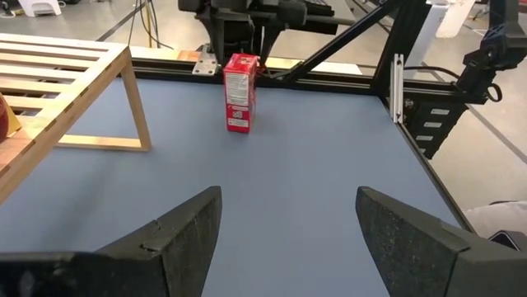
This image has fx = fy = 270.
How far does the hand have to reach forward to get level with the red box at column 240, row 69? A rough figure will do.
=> approximately 13 inches
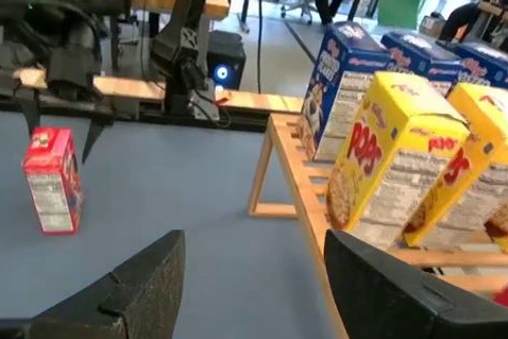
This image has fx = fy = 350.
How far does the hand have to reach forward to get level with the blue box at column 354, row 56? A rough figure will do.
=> approximately 9 inches
